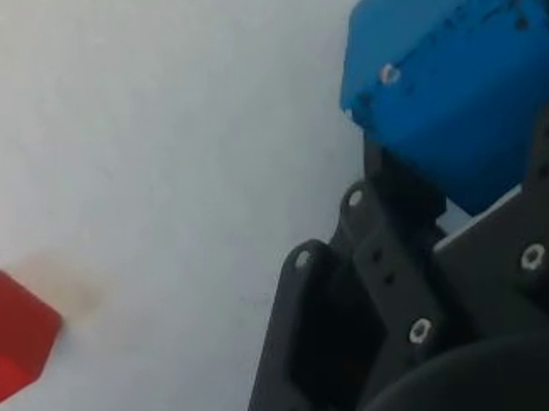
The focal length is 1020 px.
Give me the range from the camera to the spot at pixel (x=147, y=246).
33.6 centimeters
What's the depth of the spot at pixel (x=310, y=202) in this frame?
31.7 centimeters
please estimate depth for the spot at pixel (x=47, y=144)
31.3 centimeters
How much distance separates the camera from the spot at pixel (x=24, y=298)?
35.2 centimeters
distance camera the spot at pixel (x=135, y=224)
33.0 centimeters
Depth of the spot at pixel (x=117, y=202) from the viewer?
32.5 centimeters
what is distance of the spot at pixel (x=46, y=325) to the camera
35.4 centimeters
